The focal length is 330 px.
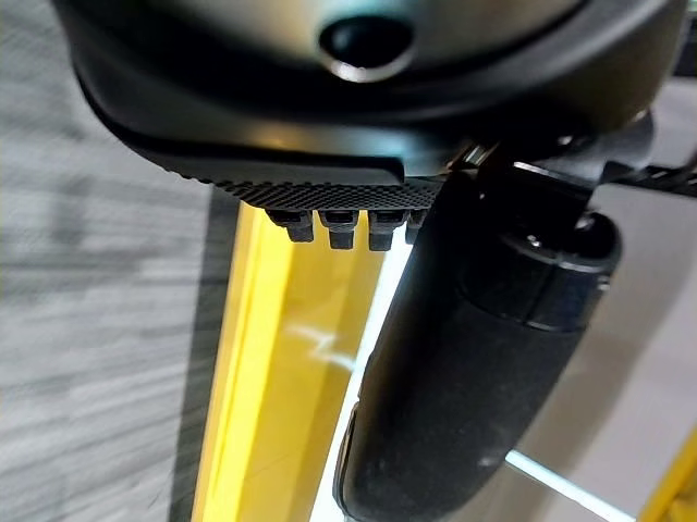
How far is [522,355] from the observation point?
0.058 meters

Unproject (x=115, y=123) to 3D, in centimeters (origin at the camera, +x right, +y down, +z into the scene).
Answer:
(-4.3, -2.6, 5.7)

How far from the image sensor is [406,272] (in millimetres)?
69

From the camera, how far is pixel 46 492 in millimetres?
646

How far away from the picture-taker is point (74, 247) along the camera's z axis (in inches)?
21.51

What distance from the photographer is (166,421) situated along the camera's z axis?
818 millimetres

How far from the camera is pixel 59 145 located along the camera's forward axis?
484 millimetres

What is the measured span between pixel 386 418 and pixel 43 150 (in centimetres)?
65.3

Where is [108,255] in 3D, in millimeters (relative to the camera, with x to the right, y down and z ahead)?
(-460, -35, 589)

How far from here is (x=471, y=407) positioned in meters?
0.064

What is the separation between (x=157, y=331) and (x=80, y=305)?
0.518 ft

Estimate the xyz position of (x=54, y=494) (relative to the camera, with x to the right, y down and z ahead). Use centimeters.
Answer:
(-63.9, 45.3, 66.1)

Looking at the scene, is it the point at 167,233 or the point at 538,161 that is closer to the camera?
the point at 538,161

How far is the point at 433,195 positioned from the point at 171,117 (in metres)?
0.057

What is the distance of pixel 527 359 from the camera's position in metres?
0.058

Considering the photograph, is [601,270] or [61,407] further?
[61,407]

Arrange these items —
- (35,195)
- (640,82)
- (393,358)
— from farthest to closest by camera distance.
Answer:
(35,195) → (393,358) → (640,82)

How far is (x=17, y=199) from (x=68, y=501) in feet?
2.129

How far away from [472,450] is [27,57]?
673mm

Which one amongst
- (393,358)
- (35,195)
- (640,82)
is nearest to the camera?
(640,82)

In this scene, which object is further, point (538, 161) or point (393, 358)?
point (393, 358)

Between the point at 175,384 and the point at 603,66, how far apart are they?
37.31 inches

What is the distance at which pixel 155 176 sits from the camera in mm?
600
